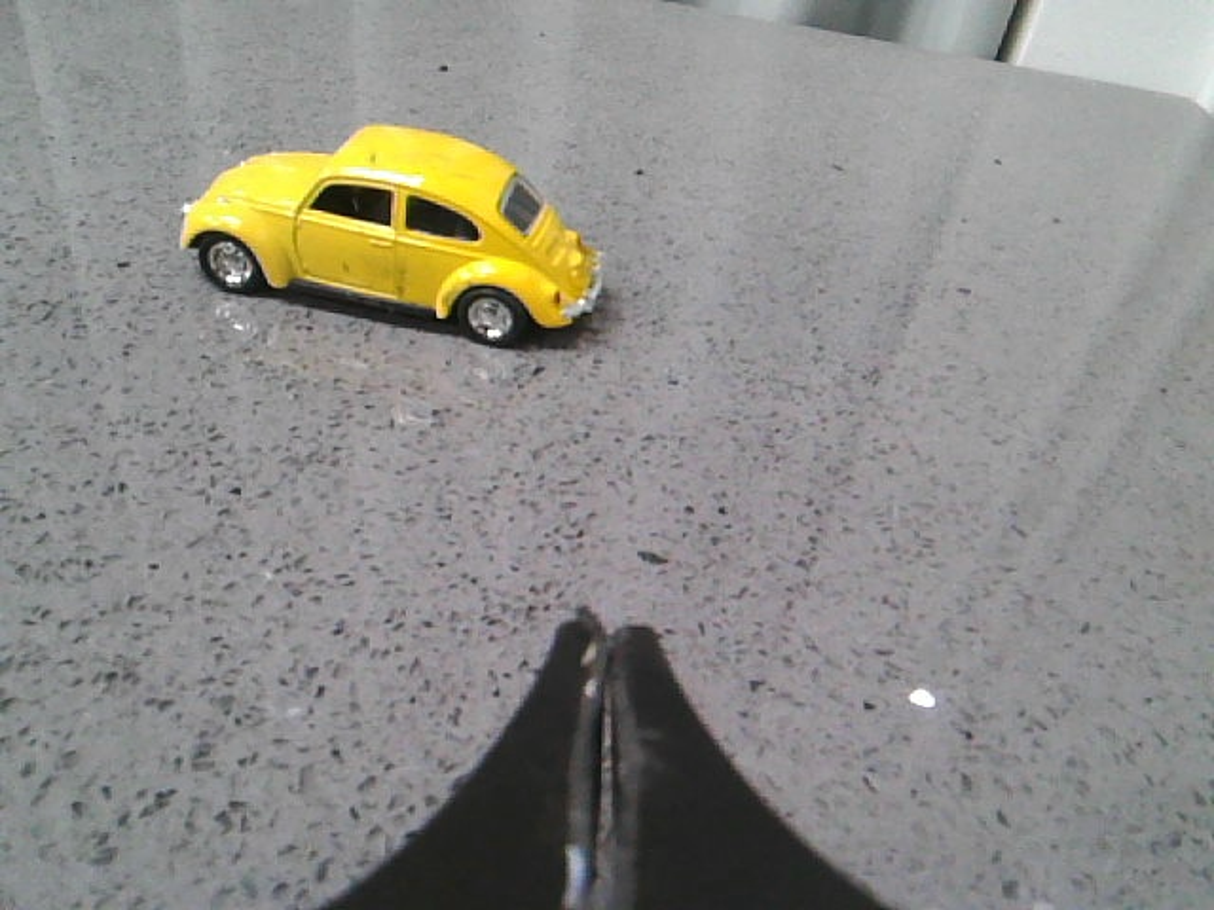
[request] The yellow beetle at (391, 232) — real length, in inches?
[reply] 4.1 in
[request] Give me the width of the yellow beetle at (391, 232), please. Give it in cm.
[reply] 4.6 cm
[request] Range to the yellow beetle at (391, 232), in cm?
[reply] 23.2 cm
